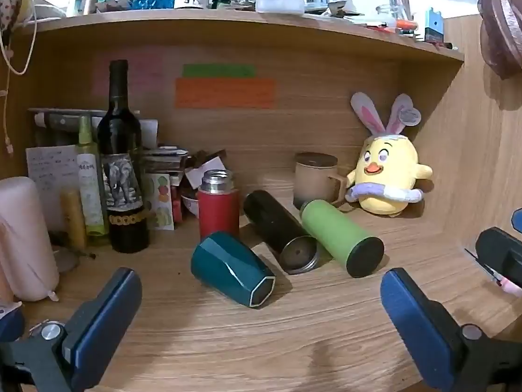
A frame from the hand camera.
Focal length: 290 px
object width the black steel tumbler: 59 millimetres.
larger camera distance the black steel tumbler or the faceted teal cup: The black steel tumbler.
